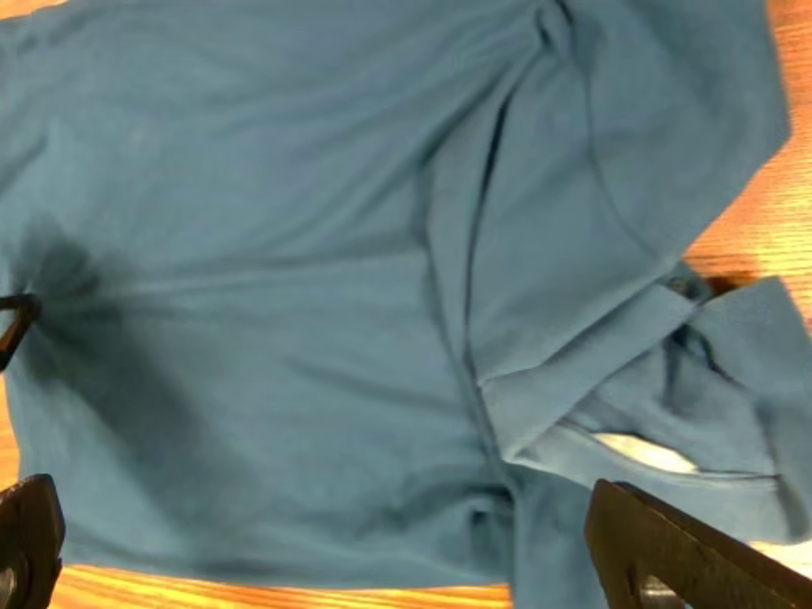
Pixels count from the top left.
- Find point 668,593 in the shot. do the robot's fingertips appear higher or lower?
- In the shot, the robot's fingertips appear higher than point 668,593.
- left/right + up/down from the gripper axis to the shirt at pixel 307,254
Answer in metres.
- It's 0.022 metres to the left and 0.058 metres down.
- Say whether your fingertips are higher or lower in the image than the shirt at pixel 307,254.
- In the image, the fingertips appear lower than the shirt at pixel 307,254.
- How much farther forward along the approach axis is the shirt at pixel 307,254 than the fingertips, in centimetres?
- Roughly 29.4 centimetres.
